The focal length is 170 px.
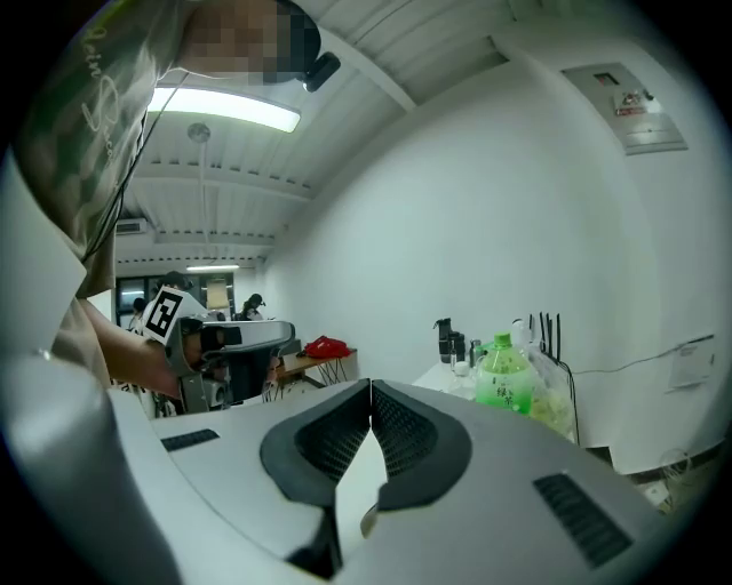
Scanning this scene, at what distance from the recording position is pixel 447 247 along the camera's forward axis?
3.316 feet

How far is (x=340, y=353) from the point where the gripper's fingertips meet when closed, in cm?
154.7

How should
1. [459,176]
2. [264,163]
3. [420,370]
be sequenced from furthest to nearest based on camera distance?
[264,163] > [420,370] > [459,176]

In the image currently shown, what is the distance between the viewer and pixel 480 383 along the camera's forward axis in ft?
0.867

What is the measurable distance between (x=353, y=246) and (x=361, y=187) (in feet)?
1.883

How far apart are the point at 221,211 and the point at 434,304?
126.15 inches

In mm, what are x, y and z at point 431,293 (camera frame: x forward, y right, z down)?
(1111, 410, -21)

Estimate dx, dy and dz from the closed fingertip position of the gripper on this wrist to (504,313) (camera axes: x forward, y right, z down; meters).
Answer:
(0.694, 0.741, 0.042)

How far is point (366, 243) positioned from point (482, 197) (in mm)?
961

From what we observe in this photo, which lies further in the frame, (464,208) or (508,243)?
(464,208)

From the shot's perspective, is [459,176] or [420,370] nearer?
[459,176]

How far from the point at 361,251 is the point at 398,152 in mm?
919

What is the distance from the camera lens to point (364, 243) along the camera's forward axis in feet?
4.944

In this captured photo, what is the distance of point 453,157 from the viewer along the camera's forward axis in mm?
898

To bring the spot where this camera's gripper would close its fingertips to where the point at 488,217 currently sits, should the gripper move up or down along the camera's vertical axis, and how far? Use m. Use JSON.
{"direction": "up", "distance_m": 0.499}

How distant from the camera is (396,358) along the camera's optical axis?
1347 mm

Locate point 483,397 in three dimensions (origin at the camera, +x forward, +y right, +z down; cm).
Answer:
(25.4, 20.5, 18.3)

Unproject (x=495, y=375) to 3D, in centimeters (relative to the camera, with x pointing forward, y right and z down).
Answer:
(24.3, 21.5, 13.6)

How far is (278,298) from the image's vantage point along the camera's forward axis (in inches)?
126.65

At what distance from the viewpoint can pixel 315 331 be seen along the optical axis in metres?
2.242

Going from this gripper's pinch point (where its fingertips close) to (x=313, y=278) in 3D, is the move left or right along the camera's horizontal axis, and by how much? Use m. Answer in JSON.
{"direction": "left", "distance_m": 0.716}

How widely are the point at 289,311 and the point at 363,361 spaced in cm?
181.6

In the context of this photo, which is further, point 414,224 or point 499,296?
point 414,224

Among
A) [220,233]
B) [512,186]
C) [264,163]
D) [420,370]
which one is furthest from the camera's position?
[220,233]

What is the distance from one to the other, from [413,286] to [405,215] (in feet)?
1.746

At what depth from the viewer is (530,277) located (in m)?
0.695

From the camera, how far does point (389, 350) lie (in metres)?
1.392
